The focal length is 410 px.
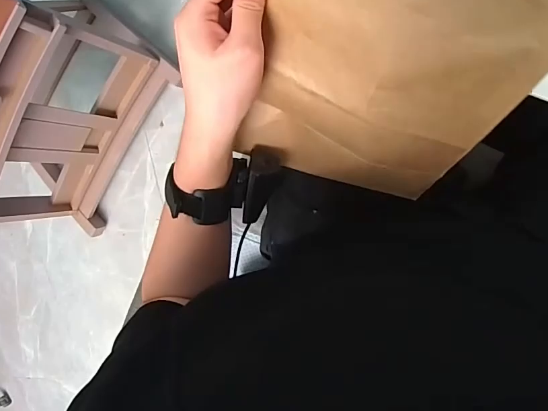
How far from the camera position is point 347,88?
0.926ft

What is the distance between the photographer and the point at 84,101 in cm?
131.7

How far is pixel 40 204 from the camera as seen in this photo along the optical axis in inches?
44.57

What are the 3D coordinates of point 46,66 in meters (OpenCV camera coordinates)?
(-0.729, -0.396, 1.084)

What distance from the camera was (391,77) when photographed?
0.256 meters

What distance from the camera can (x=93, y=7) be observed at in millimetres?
1133

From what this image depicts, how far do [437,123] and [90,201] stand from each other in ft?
3.512

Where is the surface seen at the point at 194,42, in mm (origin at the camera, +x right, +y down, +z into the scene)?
(-58, -107, 261)

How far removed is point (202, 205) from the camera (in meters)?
0.340

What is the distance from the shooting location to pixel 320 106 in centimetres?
31.2

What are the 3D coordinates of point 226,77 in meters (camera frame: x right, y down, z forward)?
(-0.034, -0.083, 0.265)

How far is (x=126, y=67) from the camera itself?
96.2 cm

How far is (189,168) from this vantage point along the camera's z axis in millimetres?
317
